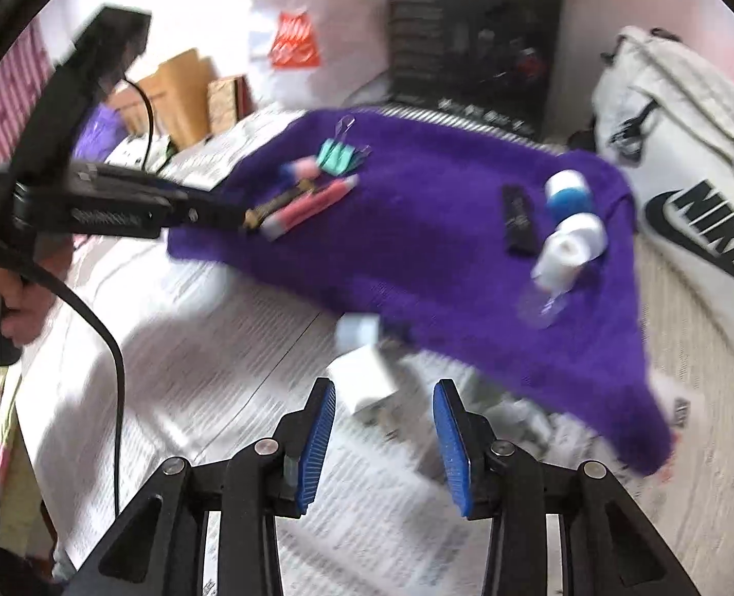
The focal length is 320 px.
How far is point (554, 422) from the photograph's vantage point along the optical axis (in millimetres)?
141

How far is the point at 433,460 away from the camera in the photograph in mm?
140

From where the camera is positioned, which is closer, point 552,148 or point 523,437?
point 523,437

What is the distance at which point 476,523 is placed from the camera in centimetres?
11.7

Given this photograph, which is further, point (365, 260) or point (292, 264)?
point (365, 260)

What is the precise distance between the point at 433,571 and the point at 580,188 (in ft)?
0.882

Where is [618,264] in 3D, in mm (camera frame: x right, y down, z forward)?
(169, -25, 164)

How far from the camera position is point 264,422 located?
0.159 meters

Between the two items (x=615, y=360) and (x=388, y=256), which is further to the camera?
(x=388, y=256)

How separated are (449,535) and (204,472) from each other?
11.5 cm

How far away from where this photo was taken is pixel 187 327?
0.665 ft

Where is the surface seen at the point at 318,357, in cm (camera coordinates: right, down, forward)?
(-2.8, 3.4, 18.1)

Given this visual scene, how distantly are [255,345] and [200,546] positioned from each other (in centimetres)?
14.6

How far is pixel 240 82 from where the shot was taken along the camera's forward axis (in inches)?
24.52

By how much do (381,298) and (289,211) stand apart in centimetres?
12.2

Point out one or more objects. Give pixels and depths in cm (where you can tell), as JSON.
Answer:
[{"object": "white Nike bag", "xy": [701, 203]}, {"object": "white plug-like block", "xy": [368, 380], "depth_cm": 14.4}, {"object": "striped bed sheet", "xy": [223, 348], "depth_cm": 19.0}]

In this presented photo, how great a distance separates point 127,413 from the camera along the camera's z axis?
0.161 meters

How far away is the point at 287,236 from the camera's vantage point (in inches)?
9.38
